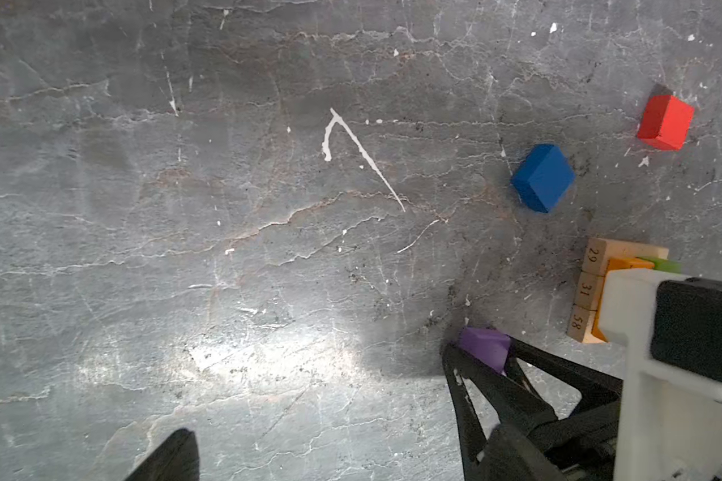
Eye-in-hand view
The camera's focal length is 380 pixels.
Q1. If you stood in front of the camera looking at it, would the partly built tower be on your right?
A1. No

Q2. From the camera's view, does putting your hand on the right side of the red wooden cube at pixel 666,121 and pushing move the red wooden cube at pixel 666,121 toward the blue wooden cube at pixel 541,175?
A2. Yes

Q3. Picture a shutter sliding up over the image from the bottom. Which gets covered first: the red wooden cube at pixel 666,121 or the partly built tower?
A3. The partly built tower

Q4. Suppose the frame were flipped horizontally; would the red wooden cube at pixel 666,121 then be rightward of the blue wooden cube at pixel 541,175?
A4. No

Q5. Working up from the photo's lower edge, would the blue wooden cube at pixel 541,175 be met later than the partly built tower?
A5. Yes

